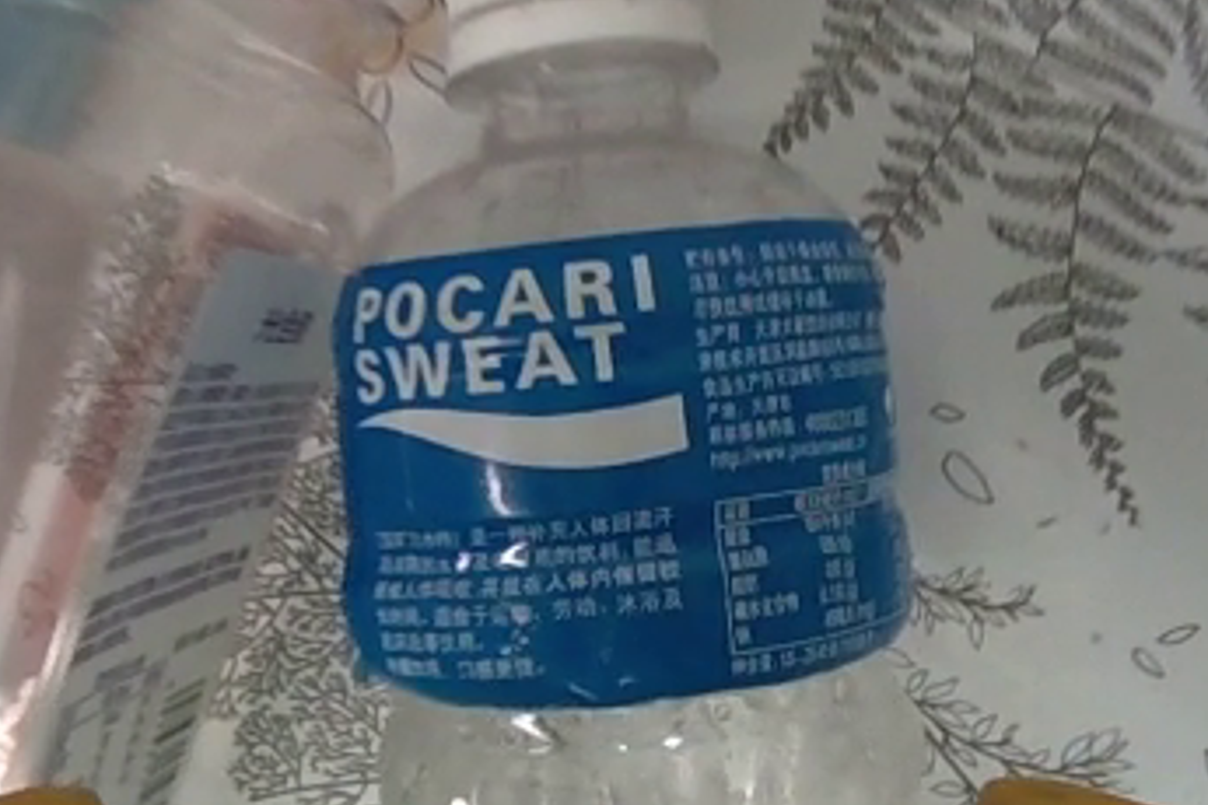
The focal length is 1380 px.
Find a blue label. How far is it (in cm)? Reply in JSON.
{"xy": [618, 442], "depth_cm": 13.1}
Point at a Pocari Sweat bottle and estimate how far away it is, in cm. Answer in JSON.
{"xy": [625, 596], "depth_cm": 13.1}
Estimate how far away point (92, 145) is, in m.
0.156
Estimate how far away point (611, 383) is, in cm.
13.2
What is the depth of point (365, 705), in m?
0.201
